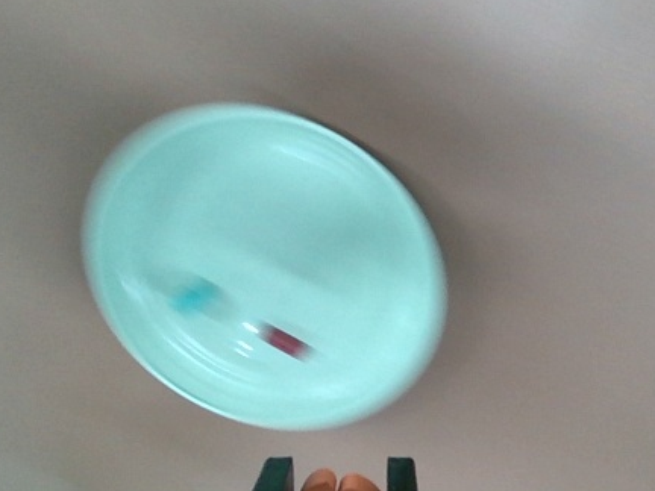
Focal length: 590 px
Query: So how far away from us is point (361, 140) in this picture? Roughly is fine.
Result: 308 millimetres
Query: Work out how far point (335, 426) is from the camera's viewpoint. Roughly is fine.
Result: 393 millimetres
Query: Point (410, 12) is how far from the camera? Roughly is fine.
Result: 278 millimetres
Query: What's the depth of point (91, 138) in this frame? Roughly is fine.
Result: 335 millimetres
Query: What's the range from the camera to point (464, 291)? Roughly is fine.
Result: 333 millimetres
Query: If you stretched a string from point (364, 184) straight to point (238, 184), how long would it be? Roughly is fine.
Result: 69 millimetres
Query: Determine whether point (364, 184) is located at a distance greater than 200 millimetres from the camera.
Result: yes
